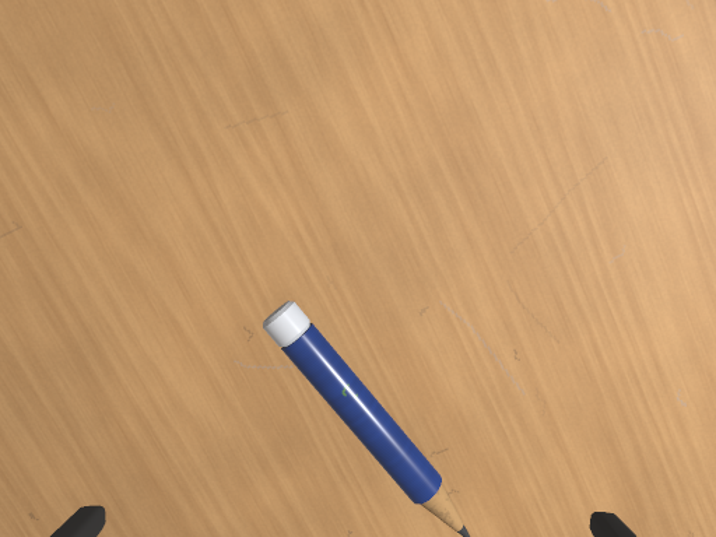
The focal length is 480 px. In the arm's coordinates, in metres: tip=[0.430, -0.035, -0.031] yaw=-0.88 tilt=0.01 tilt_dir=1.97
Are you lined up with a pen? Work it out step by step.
Pen: at (361, 411)
Spot straight below the gripper: (351, 427)
Error right in the image ≈ 0.002 m
Error up in the image ≈ 0.005 m
Image right, in the arm's axes = (cos(yaw), sin(yaw)) = (cos(-0.88), sin(-0.88)) = (0.637, -0.771)
Image up, in the arm's axes = (-sin(yaw), cos(yaw)) = (0.771, 0.637)
Move = error right × image right + error up × image up = 0.002 × (0.637, -0.771) + 0.005 × (0.771, 0.637) = (0.005, 0.002) m
New position = tip + move = (0.430, -0.035) + (0.005, 0.002) = (0.435, -0.033) m
Distance to move = √(0.005² + 0.002²) = 0.005 m
Lined up (within 0.02 m)? 0.005 < 0.02, so yes
